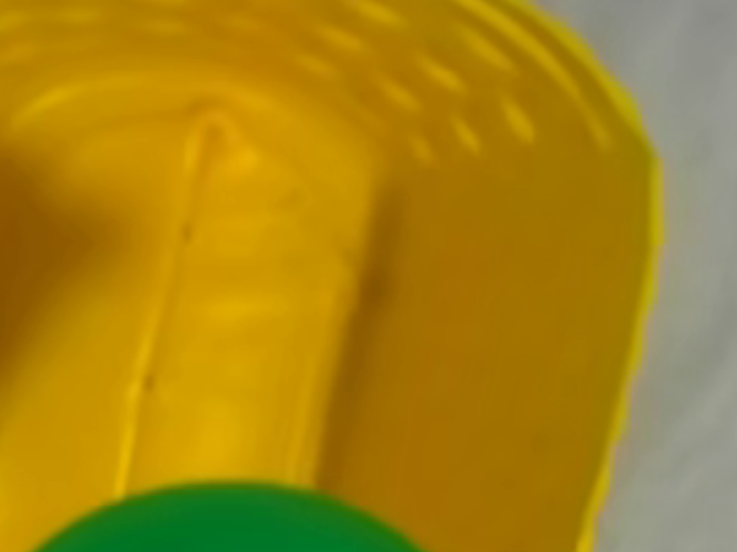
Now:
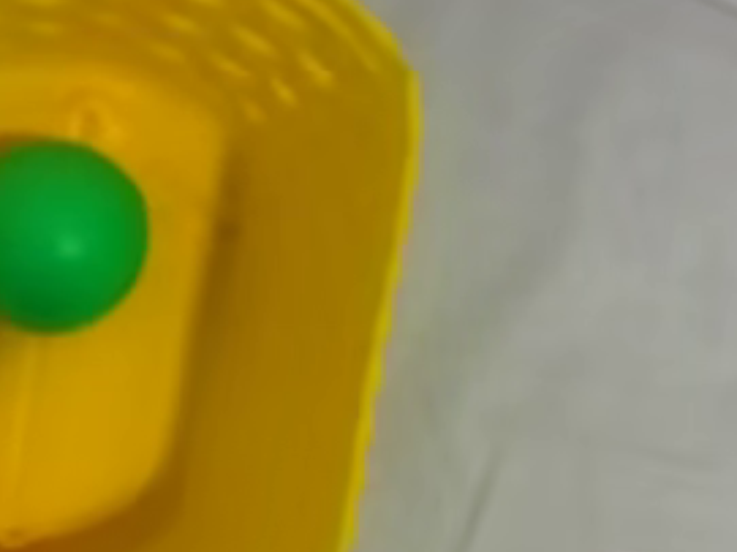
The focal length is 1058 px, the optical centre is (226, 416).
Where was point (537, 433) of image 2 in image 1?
[699, 530]
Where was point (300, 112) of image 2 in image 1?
[487, 164]
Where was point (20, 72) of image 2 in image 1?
[127, 73]
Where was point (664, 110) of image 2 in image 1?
out of view
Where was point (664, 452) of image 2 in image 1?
out of view
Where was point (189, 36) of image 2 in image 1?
[351, 53]
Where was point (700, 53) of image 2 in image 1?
out of view
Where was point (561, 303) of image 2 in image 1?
out of view
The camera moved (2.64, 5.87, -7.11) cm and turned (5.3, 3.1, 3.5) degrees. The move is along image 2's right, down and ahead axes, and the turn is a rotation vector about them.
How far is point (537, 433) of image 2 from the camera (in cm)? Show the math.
Same point in image 1: (699, 530)
Lens distortion: too large to triangulate
Depth by eye ≈ 43.7 cm
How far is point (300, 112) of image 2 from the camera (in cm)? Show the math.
Same point in image 1: (487, 164)
Lens distortion: too large to triangulate
Depth by eye ≈ 35.3 cm
